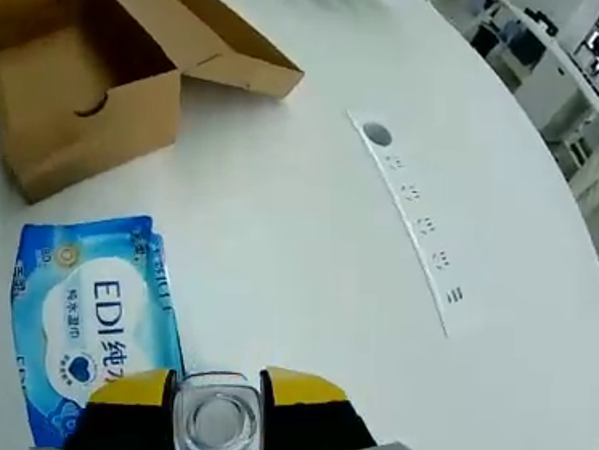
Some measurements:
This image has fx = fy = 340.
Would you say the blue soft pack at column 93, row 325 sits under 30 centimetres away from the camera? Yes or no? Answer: yes
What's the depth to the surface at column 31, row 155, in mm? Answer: Close to 186 millimetres.
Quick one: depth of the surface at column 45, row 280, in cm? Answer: Roughly 17.7 centimetres.
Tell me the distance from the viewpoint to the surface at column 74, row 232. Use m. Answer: The camera is 0.194 metres from the surface at column 74, row 232.
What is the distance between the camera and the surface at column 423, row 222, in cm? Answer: Close to 36.7 centimetres.
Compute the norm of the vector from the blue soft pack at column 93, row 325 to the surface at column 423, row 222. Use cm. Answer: About 33.5 centimetres apart.
